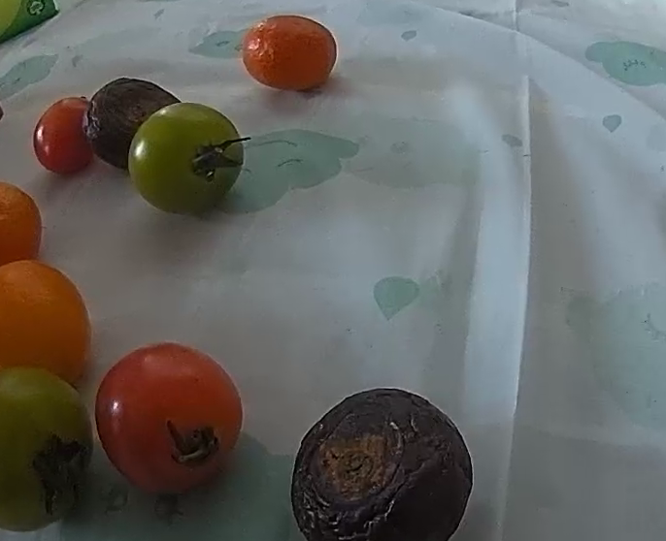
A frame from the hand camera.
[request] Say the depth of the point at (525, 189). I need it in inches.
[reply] Around 7.2 in.
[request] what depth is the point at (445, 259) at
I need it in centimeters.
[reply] Roughly 16.5 cm from the viewpoint.
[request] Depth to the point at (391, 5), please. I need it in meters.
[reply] I'd estimate 0.306 m.
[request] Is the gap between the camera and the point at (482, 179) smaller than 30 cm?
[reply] Yes.
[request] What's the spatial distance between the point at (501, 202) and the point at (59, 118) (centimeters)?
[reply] The distance is about 17.2 cm.
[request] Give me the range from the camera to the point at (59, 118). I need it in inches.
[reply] 8.7 in from the camera.
